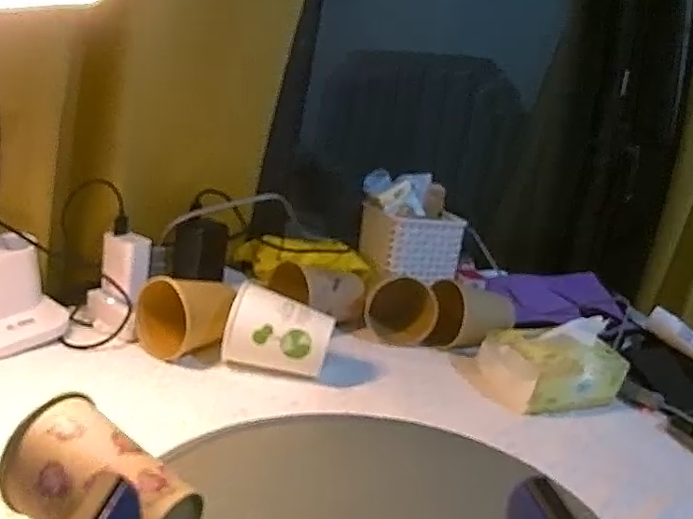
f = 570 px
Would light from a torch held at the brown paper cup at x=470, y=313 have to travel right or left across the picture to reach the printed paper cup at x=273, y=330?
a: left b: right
a: left
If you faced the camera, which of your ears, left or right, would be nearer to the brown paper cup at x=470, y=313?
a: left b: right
a: left
